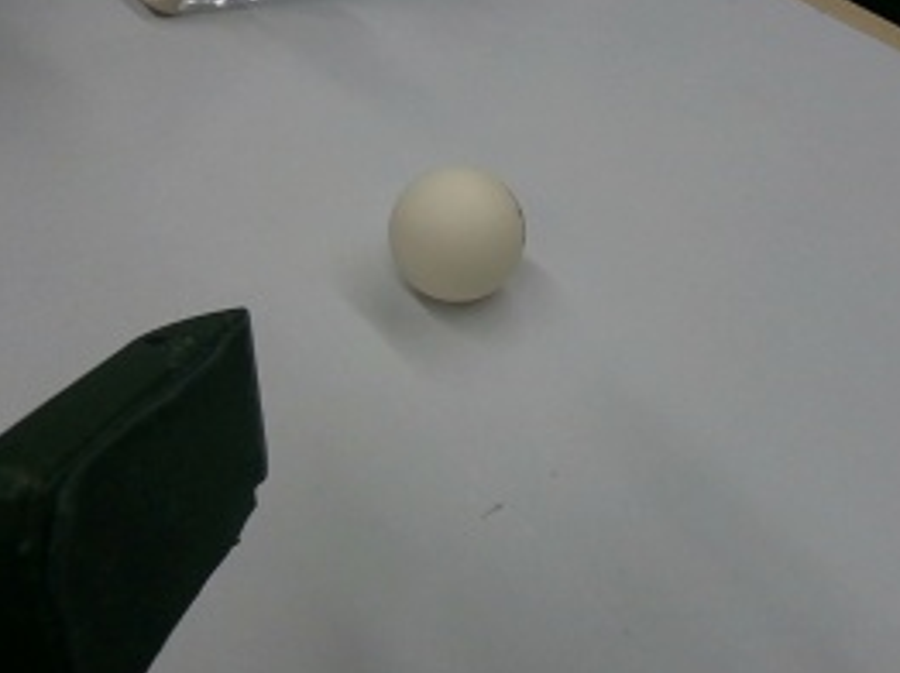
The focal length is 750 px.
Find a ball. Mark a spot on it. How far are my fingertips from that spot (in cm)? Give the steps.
Where the fingertips would meet: at (617, 334), depth ≈ 11.2 cm
Ball: at (458, 235), depth ≈ 20.4 cm
Forward = object depth − fingertip depth = 20.4 − 11.2 = 9.2 cm
Right of the fingertips ≈ -3.6 cm
Down from the fingertips ≈ -2.2 cm
Total distance = √(forward² + right² + down²) = √(9.2² + (-3.6)² + (-2.2)²) = 10.1 cm
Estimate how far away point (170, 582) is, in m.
0.068
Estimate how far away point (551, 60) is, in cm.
34.6
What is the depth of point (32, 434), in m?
0.061
